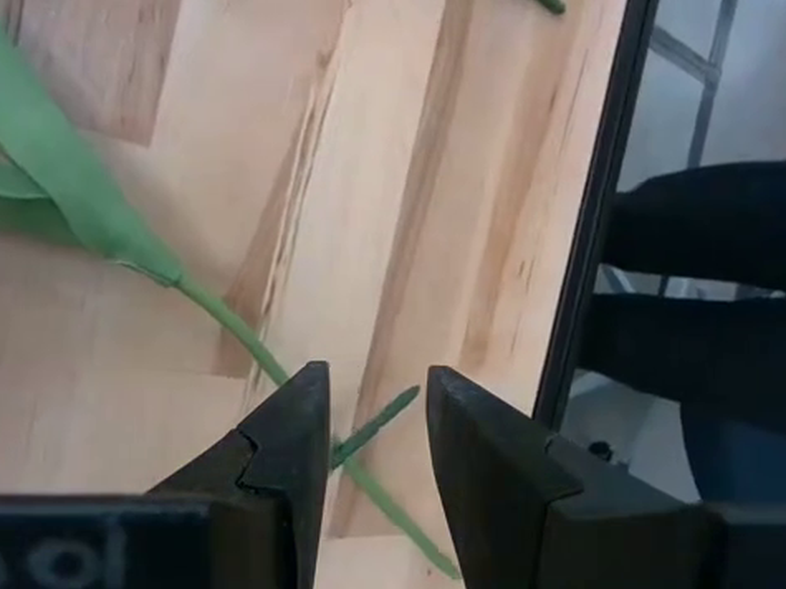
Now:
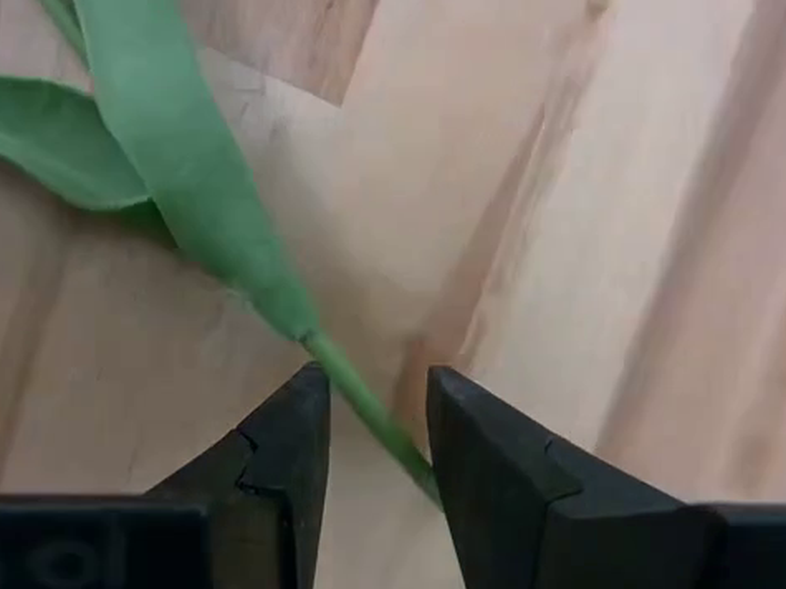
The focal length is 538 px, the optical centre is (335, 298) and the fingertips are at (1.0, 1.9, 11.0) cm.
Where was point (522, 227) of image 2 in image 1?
[293, 216]
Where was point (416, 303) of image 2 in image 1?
[226, 273]
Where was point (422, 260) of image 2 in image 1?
[230, 238]
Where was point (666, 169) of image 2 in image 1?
[389, 165]
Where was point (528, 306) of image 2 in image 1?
[304, 269]
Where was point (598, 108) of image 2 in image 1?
[335, 129]
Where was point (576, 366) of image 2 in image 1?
[345, 305]
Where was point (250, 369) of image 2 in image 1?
[115, 331]
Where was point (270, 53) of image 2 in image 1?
[92, 116]
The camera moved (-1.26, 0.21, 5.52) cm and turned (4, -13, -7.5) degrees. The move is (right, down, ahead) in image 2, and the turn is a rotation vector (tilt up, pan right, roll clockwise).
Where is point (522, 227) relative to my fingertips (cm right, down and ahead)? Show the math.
In image 1: (293, 216)
Lens distortion: small
With the camera's turn undone = (293, 216) rotated by (-4, 13, 7.5) degrees = (424, 257)
Parallax in x = 424 − 522 = -98 px
Pixels from centre = 424 − 335 = 89 px
Depth = (focal length × move right − pixels from centre × move ahead) ÷ parallax = (538 × (-1.26) − 89 × 5.52) ÷ (-98) = (-677.88 − 491.28) ÷ (-98) = -1169.16 ÷ (-98) = 11.9 cm
Right of the camera = (x − centre x) × depth ÷ focal length = (522 − 335) × 11.9 ÷ 538 = 4.1 cm
Down from the camera = (y − centre y) × depth ÷ focal length = (227 − 298) × 11.9 ÷ 538 = -1.6 cm
From the fingertips = (right, down, depth) − fingertips = (4.1, -1.6, 11.9) − (1.0, 1.9, 11.0) = (3.1, -3.5, 0.9) cm
If I closed now, would that point be between the fingertips? no
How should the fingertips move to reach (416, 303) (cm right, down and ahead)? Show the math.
In image 1: (226, 273)
Lens distortion: small
With the camera's turn undone = (226, 273) rotated by (-4, 13, 7.5) degrees = (351, 305)
Parallax in x = 351 − 416 = -65 px
Pixels from centre = 351 − 335 = 16 px
Depth = (focal length × move right − pixels from centre × move ahead) ÷ parallax = (538 × (-1.26) − 16 × 5.52) ÷ (-65) = (-677.88 − 88.32) ÷ (-65) = -766.2 ÷ (-65) = 11.8 cm
Right of the camera = (x − centre x) × depth ÷ focal length = (416 − 335) × 11.8 ÷ 538 = 1.8 cm
Down from the camera = (y − centre y) × depth ÷ focal length = (303 − 298) × 11.8 ÷ 538 = 0.1 cm
From the fingertips = (right, down, depth) − fingertips = (1.8, 0.1, 11.8) − (1.0, 1.9, 11.0) = (0.8, -1.8, 0.8) cm
If I closed now, would that point be between the fingertips? maybe
